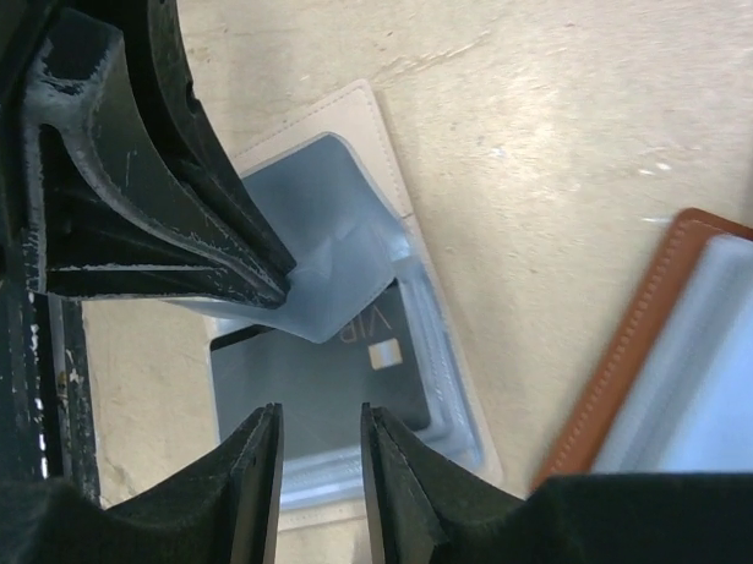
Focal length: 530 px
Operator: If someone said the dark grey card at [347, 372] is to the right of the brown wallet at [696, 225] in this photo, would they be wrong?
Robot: yes
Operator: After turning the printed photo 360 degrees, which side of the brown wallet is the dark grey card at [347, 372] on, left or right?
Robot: left
